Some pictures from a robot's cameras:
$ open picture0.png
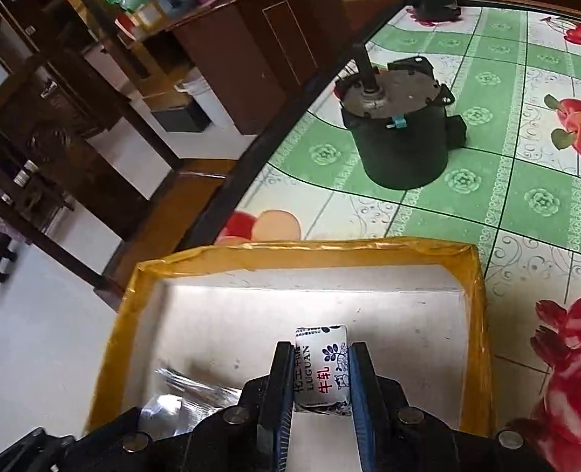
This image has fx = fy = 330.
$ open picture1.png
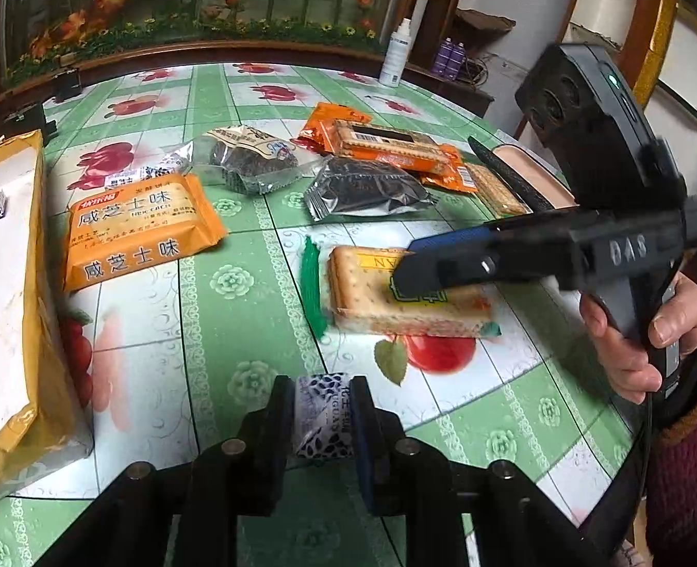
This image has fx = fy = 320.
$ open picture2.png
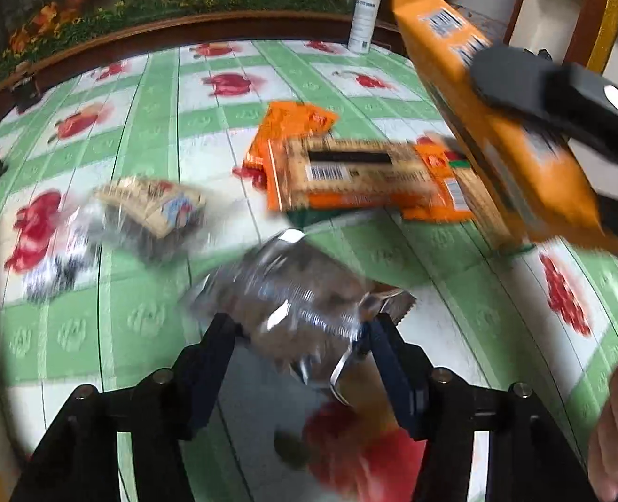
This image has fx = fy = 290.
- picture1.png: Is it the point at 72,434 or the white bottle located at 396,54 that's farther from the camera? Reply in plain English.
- Looking at the point at 72,434 and the white bottle located at 396,54, the one further back is the white bottle located at 396,54.
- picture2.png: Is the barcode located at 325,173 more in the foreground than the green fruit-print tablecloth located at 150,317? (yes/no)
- No.
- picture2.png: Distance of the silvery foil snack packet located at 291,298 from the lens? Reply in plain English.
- The camera depth at the silvery foil snack packet located at 291,298 is 12.1 centimeters.
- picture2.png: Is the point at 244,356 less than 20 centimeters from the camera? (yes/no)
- Yes.
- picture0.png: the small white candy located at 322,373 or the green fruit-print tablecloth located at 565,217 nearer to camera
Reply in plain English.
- Depth-wise, of the small white candy located at 322,373 and the green fruit-print tablecloth located at 565,217, the nearer is the small white candy.
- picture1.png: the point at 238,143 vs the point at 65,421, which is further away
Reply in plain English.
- Of the pair the point at 238,143 and the point at 65,421, the one farther out is the point at 238,143.
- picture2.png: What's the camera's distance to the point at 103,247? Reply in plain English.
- The distance between the lens and the point at 103,247 is 15.8 centimeters.
